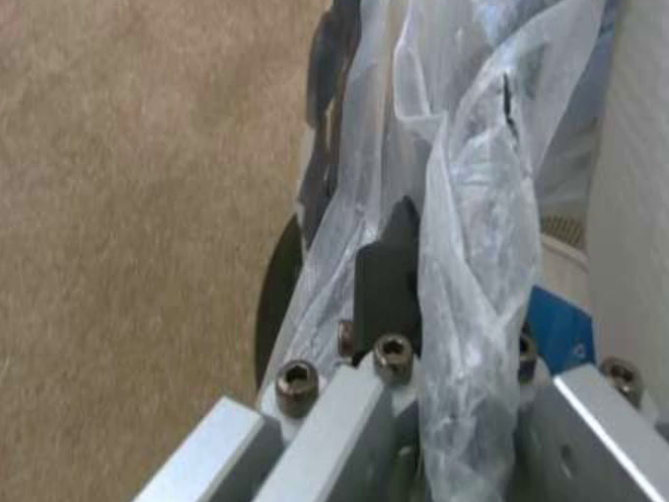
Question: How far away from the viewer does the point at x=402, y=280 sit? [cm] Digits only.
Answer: 12.2

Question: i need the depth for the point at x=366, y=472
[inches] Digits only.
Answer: 3.3

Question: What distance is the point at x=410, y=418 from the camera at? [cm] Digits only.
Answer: 9.8

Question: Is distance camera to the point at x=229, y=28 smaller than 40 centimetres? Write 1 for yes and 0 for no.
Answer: 0

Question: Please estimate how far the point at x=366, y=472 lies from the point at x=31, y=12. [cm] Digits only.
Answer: 57.9

